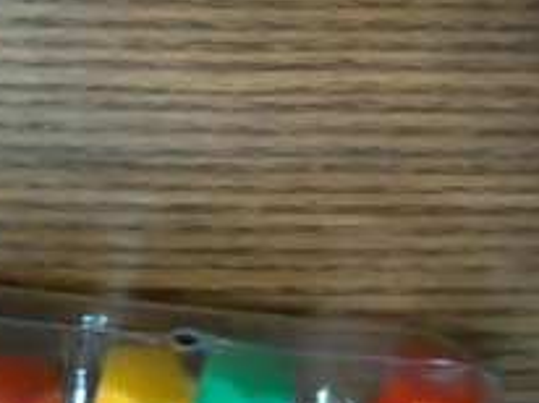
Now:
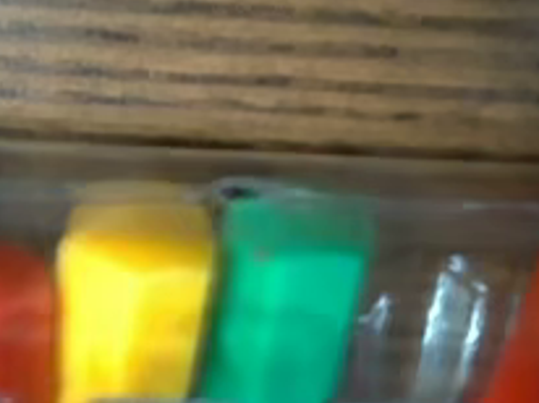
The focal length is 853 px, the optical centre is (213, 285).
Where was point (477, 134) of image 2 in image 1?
[380, 277]
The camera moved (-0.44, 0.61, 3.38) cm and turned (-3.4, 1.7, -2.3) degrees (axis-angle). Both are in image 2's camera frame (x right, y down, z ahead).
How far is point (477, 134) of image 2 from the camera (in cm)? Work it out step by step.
Same point in image 1: (380, 277)
Lens distortion: small
With the camera's turn undone = (380, 277) rotated by (3.4, -1.7, 2.3) degrees = (355, 233)
Shift in x = 355 - 477 = -122 px
Pixels from centre = 355 - 213 = 142 px
Depth = (focal length · move right - pixels from centre · move ahead) / shift = (853 · (-0.44) - 142 · 3.38) / (-122) = (-375.32 - 479.96) / (-122) = -855.28 / (-122) = 7.0 cm
